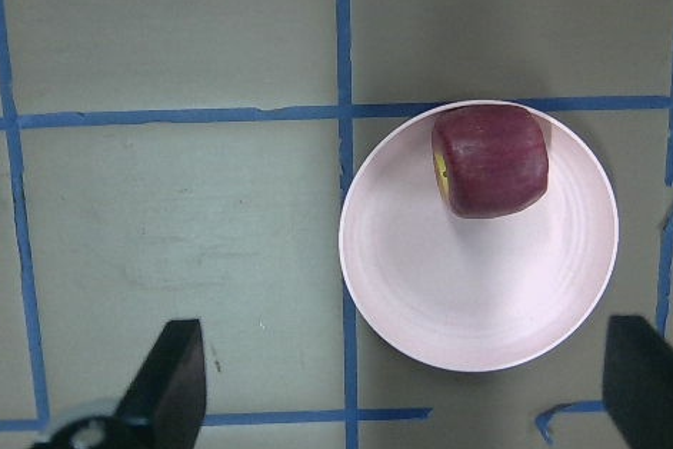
Q: Compared with panning left, does panning the camera right carry more or less chance of the apple blocking the middle of the view?
(1) more
(2) less
A: (1)
Q: Hit the apple sideways toward the farthest side edge of the frame. Which way is that, right or left?
(1) left
(2) right
A: (1)
